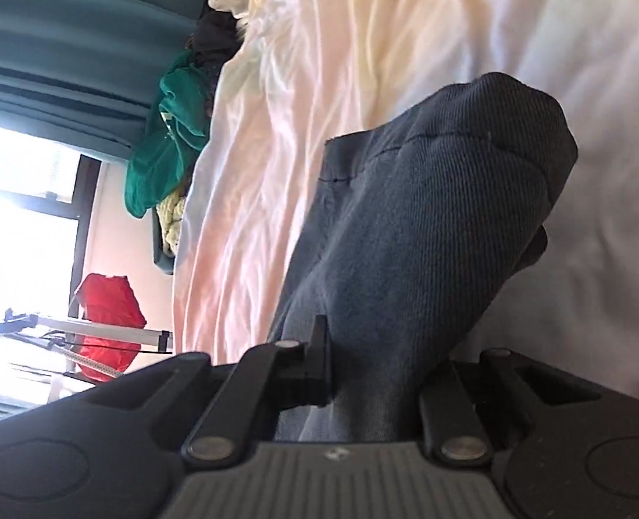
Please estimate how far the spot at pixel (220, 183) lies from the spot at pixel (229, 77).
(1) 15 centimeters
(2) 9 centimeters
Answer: (1)
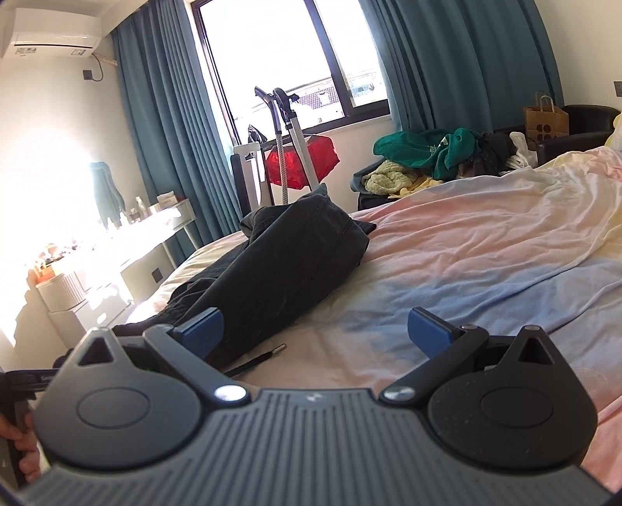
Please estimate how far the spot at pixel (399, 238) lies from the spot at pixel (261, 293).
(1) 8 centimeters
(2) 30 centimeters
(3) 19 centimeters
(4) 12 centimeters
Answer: (2)
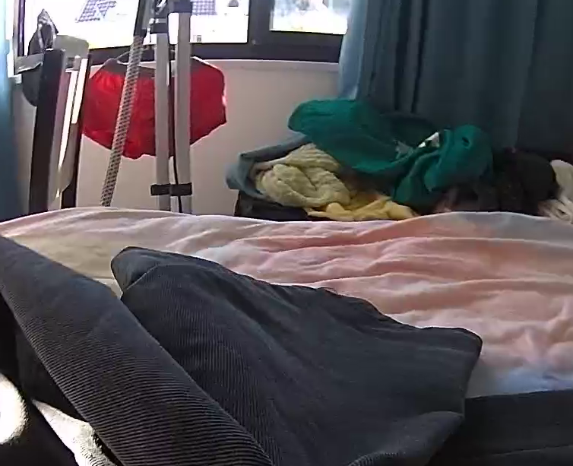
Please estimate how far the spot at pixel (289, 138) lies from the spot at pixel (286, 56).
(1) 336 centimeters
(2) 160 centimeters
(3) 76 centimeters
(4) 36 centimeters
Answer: (4)
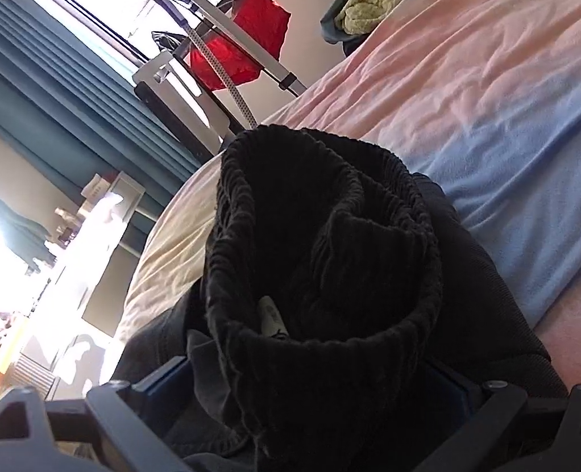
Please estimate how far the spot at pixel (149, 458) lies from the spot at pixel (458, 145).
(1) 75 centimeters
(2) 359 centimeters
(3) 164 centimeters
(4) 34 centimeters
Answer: (4)
